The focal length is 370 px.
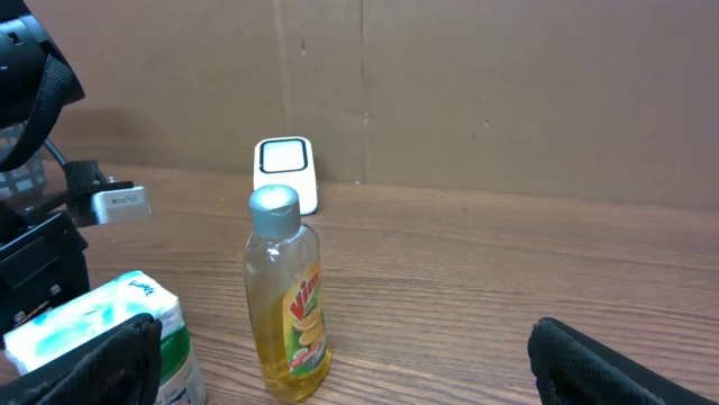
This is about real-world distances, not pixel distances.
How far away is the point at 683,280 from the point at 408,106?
40.7 cm

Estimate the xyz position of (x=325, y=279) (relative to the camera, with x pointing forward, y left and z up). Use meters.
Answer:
(0.410, 0.035, -0.088)

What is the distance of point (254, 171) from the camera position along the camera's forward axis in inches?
21.23

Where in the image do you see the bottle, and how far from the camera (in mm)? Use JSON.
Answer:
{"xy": [288, 304], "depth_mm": 241}

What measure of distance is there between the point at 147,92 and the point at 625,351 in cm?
82.2

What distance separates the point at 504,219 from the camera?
521 mm

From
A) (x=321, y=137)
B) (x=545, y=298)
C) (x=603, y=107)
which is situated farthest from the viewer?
(x=321, y=137)

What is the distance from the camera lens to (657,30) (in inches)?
18.14

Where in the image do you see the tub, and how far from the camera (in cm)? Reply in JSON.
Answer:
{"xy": [101, 315], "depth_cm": 19.9}

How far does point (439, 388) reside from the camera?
28.3cm

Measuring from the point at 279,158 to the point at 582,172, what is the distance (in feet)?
1.53

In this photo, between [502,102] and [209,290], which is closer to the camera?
[209,290]

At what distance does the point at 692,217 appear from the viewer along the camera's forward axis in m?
0.51

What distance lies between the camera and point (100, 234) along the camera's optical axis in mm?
515

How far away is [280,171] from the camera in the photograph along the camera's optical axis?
0.54m

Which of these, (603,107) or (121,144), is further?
(121,144)

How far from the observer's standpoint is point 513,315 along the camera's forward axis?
1.148ft

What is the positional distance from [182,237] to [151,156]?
1.187 ft

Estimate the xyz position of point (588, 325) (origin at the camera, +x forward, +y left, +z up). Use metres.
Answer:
(0.335, -0.215, -0.116)
